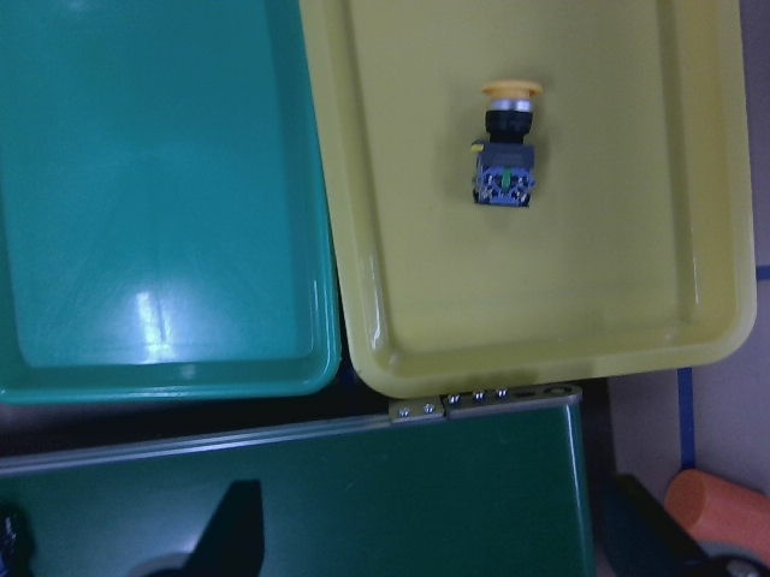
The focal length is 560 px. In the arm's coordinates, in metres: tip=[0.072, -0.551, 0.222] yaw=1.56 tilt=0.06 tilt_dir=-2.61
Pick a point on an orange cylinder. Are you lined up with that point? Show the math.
Orange cylinder: at (715, 510)
Spot straight below the gripper: (416, 360)
Offset right in the picture ≈ 0.195 m
Offset up in the picture ≈ -0.101 m
Picture right, in the arm's axes = (cos(yaw), sin(yaw)) = (cos(1.56), sin(1.56)) = (0.011, 1.000)
Picture up, in the arm's axes = (-sin(yaw), cos(yaw)) = (-1.000, 0.011)
Move = offset right × picture right + offset up × picture up = 0.195 × (0.011, 1.000) + (-0.101) × (-1.000, 0.011) = (0.103, 0.194) m
Target = tip + move = (0.072, -0.551) + (0.103, 0.194) = (0.175, -0.357) m
Length of the move = √(0.103² + 0.194²) = 0.220 m
Lined up (within 0.02 m)? 0.220 ≥ 0.02, so no
